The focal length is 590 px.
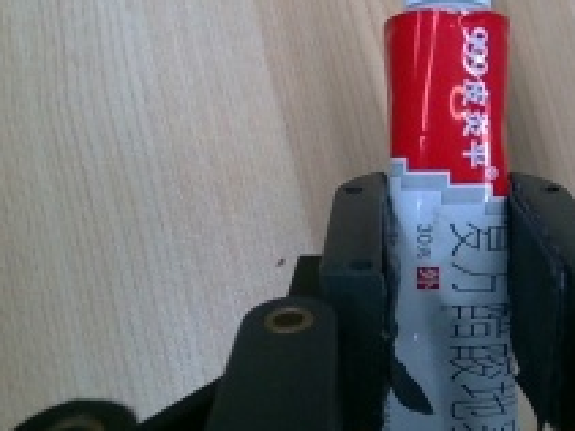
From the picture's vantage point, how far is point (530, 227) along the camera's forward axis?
80mm

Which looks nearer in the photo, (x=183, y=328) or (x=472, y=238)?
(x=472, y=238)

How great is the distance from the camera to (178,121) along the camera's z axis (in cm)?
15.1

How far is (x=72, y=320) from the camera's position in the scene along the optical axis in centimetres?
15.1

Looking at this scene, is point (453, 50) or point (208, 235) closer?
point (453, 50)

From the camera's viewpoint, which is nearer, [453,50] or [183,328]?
[453,50]

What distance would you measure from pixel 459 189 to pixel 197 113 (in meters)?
0.081

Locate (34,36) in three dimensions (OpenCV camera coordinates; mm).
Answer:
(-62, -45, 159)

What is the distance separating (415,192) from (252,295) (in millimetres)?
64

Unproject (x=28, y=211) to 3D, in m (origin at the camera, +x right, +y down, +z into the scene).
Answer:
(-0.061, -0.001, 0.155)

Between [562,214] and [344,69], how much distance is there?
3.07 inches

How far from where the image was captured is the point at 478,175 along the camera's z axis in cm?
8.9

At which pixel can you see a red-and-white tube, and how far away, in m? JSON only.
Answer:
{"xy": [448, 83], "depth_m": 0.089}

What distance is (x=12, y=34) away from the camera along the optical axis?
16.0 cm

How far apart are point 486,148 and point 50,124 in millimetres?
112

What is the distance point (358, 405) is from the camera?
0.077m

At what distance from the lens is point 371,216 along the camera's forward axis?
0.088m

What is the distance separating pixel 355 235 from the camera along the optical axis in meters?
0.083
